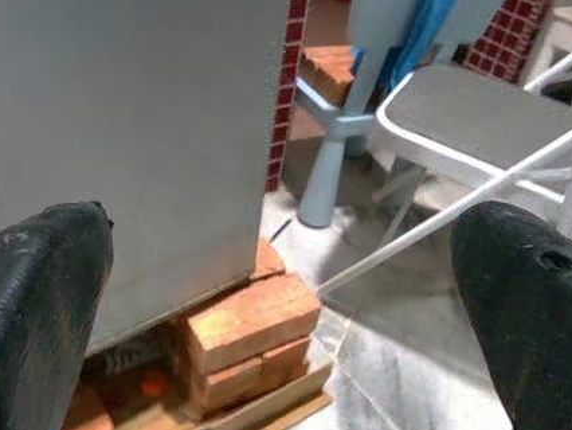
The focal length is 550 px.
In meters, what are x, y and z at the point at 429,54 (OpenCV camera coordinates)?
(0.313, -0.353, 1.215)

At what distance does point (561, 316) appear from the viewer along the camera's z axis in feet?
0.243

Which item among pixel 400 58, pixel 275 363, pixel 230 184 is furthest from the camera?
pixel 400 58

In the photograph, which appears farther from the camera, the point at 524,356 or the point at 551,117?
the point at 551,117

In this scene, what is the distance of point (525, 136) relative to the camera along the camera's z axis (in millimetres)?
976

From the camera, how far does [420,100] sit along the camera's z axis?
1032 mm

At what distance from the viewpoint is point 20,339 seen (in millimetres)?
62

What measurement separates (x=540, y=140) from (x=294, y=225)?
22.95 inches

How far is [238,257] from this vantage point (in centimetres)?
85.5

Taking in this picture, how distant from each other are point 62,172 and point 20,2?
0.591ft

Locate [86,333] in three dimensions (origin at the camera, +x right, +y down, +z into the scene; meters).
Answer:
(-0.034, 0.021, 0.093)

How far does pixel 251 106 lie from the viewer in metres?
0.695

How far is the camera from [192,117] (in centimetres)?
64.1

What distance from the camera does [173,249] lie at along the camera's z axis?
2.462 ft

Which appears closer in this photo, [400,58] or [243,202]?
[243,202]

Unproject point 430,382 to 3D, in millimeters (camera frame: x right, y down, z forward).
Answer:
(270, 315, 1055)

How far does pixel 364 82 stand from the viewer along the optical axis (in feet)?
3.828

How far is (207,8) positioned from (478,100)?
2.219ft

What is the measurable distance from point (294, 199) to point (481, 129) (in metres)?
0.567

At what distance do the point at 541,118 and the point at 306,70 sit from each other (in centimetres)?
52.1

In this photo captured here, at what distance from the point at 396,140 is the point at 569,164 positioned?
0.851 feet

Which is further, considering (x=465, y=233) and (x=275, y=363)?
(x=275, y=363)

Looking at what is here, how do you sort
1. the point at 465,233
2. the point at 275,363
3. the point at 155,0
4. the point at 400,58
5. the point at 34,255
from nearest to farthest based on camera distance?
the point at 34,255 < the point at 465,233 < the point at 155,0 < the point at 275,363 < the point at 400,58
